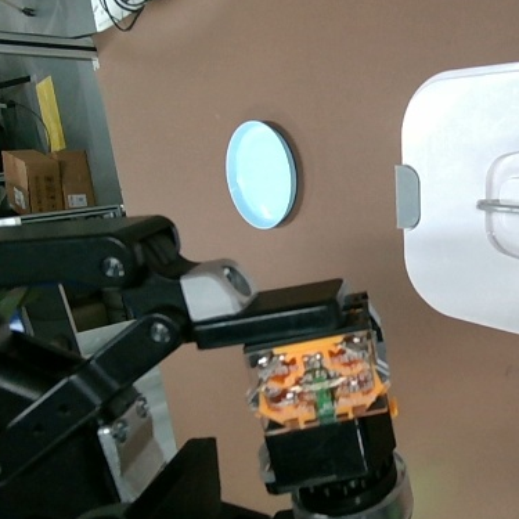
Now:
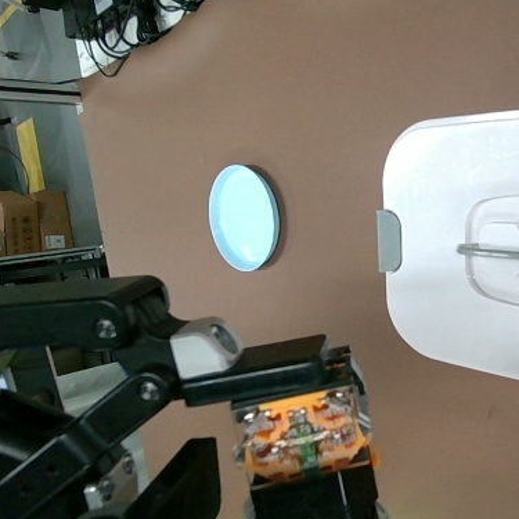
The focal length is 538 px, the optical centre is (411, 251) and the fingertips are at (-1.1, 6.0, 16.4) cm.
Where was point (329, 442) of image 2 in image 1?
[346, 389]
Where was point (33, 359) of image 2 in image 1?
[54, 309]
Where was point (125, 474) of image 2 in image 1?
[139, 417]
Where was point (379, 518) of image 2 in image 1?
[397, 467]
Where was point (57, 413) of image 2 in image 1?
[70, 355]
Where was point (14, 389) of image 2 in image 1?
[31, 334]
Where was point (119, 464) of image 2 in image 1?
[133, 407]
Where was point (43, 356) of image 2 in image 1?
[59, 301]
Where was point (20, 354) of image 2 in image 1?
[30, 295]
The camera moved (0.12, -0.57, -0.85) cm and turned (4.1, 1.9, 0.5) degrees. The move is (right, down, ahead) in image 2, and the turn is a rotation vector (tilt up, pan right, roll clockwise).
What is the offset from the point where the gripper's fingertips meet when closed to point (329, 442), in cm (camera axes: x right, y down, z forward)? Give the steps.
Match in image 1: (346, 389)
Lens distortion: small, but the shift is too small to rely on once the turn is undone
Depth by eye ≈ 13.4 cm
Right of the camera = (x − centre x) × depth / focal length = (329 − 411) × 13.4 / 538 = -2.0 cm
Down from the camera = (y − centre y) × depth / focal length = (442 − 251) × 13.4 / 538 = 4.8 cm
From the fingertips = (right, down, depth) − fingertips = (-2.0, 4.8, 13.4) − (-1.1, 6.0, 16.4) = (-0.9, -1.2, -3.0) cm
Is that point where the fingertips would close? maybe
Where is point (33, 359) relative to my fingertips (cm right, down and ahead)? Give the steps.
Match in image 1: (54, 309)
Lens distortion: small
Without the rotation = (54, 309) rotated by (-4.1, -1.9, -0.5) degrees = (24, 353)
Parallax in x = 24 − 33 = -9 px, too small to triangulate
Depth by eye ≈ 18.9 cm
Right of the camera ≈ -13.5 cm
Down from the camera ≈ 3.8 cm
From the fingertips = (right, down, depth) − fingertips = (-13.5, 3.8, 18.9) − (-1.1, 6.0, 16.4) = (-12.4, -2.2, 2.5) cm
Is that point where the fingertips would close? no
